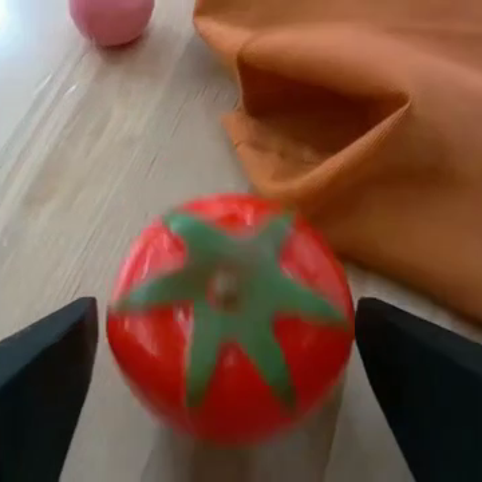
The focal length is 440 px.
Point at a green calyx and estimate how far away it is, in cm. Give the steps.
Pixel: (230, 280)
Edge pixels: (166, 216), (290, 377)
Apparent size = sqrt((290 - 166)^2 + (377 - 216)^2) = 203 px
True size ≈ 4.3 cm
Depth = focal length * true size / apparent size = 440 * 4.3 / 203 = 9.3 cm
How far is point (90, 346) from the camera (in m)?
0.098
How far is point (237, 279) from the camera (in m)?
0.088
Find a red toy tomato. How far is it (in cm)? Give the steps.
Pixel: (230, 313)
Edge pixels: (123, 265), (339, 373)
Apparent size = sqrt((339 - 123)^2 + (373 - 265)^2) = 241 px
True size ≈ 5.1 cm
Depth = focal length * true size / apparent size = 440 * 5.1 / 241 = 9.3 cm
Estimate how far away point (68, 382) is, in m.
0.086
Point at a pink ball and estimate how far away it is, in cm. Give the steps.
Pixel: (111, 20)
Edge pixels: (75, 23), (146, 23)
Apparent size = 146 - 75 = 71 px
True size ≈ 2.7 cm
Depth = focal length * true size / apparent size = 440 * 2.7 / 71 = 16.7 cm
